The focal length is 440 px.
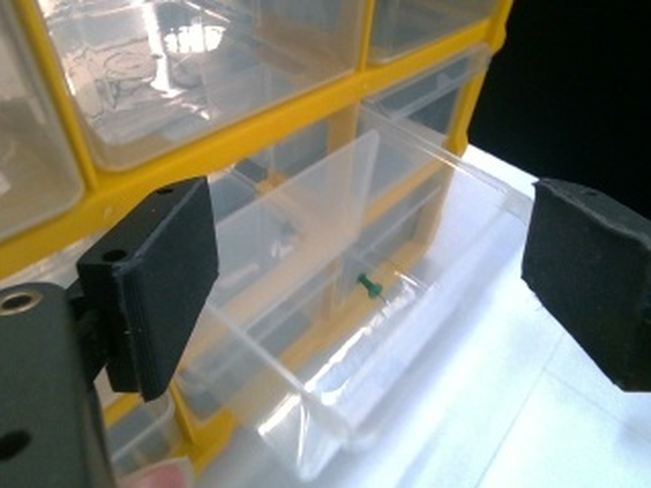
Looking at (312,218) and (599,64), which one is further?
(599,64)

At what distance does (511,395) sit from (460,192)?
0.204 metres

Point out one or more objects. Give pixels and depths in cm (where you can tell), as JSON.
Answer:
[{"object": "drawer", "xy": [359, 336], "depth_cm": 34.9}, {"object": "small green pin", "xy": [369, 287]}]

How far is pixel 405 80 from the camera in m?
0.218

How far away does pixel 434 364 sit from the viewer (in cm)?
33.8

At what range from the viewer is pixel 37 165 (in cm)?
11.8

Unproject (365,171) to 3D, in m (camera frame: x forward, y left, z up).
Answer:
(0.212, -0.019, 0.035)

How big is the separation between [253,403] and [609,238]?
0.379 ft

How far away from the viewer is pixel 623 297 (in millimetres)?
78

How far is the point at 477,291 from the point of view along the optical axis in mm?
394

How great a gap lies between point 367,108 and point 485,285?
0.254m

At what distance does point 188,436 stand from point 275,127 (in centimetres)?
18.7

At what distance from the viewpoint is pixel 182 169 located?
0.471 ft

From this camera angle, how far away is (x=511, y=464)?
0.291 m

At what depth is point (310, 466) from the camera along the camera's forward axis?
0.157 metres

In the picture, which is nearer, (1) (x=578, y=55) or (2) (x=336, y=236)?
(2) (x=336, y=236)

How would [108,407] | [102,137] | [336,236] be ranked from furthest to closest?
[336,236] > [108,407] > [102,137]

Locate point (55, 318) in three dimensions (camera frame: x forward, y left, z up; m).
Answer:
(0.067, 0.040, -0.011)
